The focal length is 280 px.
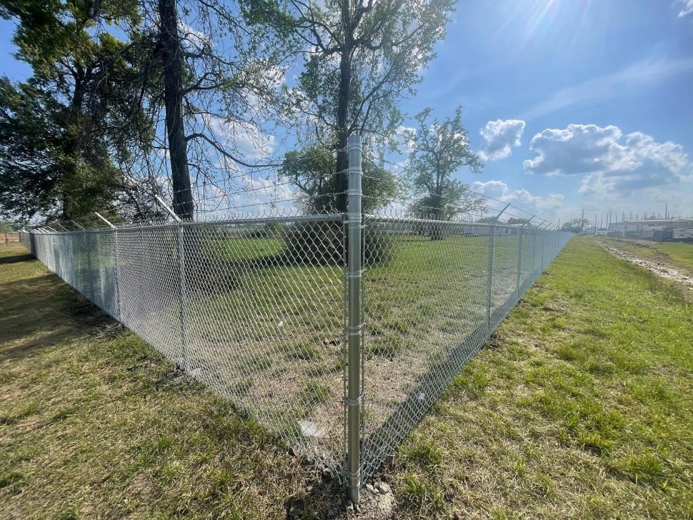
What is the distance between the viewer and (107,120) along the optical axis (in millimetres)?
6457

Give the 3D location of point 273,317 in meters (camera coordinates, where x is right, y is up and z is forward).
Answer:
(-1.15, -0.90, 4.42)

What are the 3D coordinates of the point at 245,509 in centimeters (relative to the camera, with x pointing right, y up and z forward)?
(-56, -138, 155)

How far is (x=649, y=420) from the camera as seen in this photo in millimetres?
2238

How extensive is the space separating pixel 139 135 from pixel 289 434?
7082 millimetres

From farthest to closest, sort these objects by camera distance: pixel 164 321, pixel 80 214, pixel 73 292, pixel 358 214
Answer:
1. pixel 80 214
2. pixel 73 292
3. pixel 164 321
4. pixel 358 214

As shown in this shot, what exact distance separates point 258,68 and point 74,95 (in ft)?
22.8

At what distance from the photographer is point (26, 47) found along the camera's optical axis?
5.75 meters

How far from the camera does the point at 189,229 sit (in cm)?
277

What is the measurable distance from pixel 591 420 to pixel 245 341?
3.35 metres

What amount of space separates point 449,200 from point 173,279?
134 inches

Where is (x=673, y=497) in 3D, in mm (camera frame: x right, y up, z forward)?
(1902, -1382, 1626)

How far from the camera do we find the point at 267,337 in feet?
12.3

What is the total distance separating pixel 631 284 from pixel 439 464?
10025 mm

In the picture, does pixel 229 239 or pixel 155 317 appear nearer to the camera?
pixel 229 239

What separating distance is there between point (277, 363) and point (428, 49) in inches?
558

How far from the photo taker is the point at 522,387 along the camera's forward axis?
8.82 ft

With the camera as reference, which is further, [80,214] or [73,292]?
[80,214]

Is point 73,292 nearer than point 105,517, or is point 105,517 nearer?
point 105,517

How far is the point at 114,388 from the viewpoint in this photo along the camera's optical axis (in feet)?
8.93

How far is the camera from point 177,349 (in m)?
3.09

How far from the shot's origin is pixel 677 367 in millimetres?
3062

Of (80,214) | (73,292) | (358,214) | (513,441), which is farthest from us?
(80,214)
